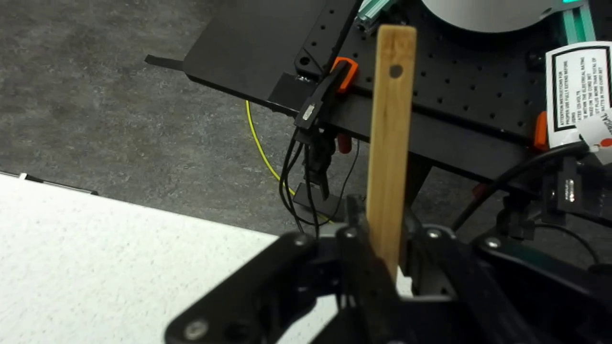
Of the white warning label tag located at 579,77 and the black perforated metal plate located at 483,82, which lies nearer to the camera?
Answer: The white warning label tag.
